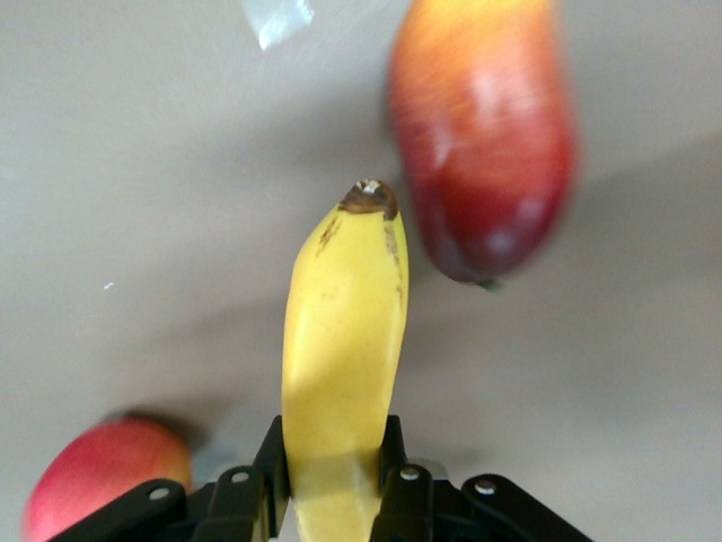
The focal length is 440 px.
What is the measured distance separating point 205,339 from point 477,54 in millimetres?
185

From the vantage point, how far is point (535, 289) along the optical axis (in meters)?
0.215

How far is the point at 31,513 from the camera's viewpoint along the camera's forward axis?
0.686 ft

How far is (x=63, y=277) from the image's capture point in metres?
0.218

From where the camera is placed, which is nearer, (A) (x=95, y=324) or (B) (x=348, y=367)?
(B) (x=348, y=367)

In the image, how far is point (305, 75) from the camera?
178 mm

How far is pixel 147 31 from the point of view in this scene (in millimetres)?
172

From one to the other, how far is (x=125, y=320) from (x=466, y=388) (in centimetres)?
18.6

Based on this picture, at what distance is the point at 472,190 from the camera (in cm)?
14.3

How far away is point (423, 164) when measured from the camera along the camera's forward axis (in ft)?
0.492

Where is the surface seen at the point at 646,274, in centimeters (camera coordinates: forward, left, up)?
(21.0, -13.7, 0.0)

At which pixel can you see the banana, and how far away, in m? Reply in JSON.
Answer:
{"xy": [339, 373], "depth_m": 0.127}

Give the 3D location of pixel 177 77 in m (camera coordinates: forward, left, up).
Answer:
(0.179, 0.077, 0.082)

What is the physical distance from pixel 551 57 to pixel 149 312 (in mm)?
210

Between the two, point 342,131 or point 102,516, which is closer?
point 102,516

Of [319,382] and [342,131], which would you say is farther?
[342,131]

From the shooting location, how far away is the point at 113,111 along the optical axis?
18.5cm
